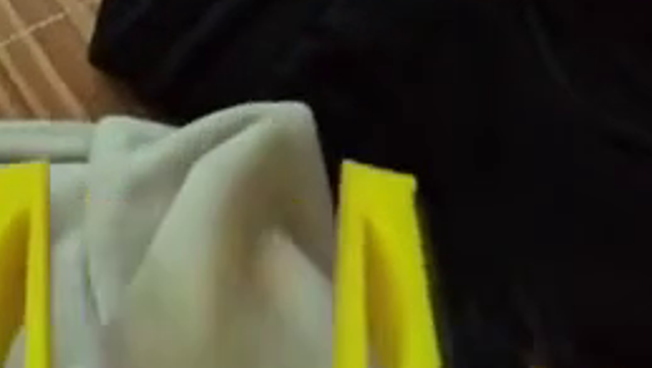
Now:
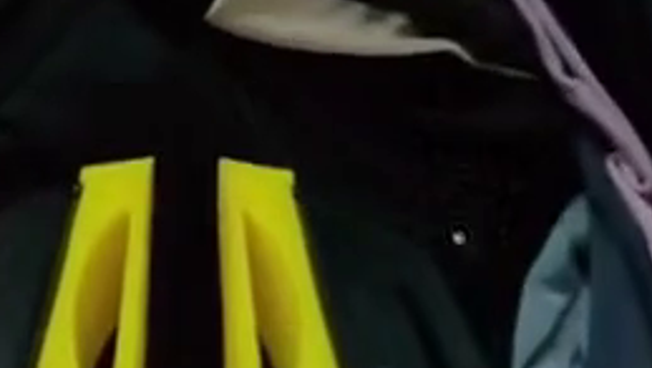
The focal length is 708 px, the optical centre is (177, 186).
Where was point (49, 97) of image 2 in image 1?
[359, 6]
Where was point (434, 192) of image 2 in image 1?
out of view
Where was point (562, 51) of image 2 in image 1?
out of view
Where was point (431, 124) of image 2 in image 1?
out of view
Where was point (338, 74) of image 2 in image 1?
out of view
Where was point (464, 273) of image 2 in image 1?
out of view
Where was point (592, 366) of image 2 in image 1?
out of view
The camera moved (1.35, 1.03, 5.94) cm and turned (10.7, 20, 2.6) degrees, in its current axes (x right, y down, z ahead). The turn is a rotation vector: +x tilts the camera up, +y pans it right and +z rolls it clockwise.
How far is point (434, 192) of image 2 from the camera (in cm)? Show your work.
In image 1: out of view, so can't triangulate
Estimated depth ≈ 32.7 cm
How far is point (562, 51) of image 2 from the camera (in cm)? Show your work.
In image 1: out of view, so can't triangulate
Estimated depth ≈ 36.7 cm
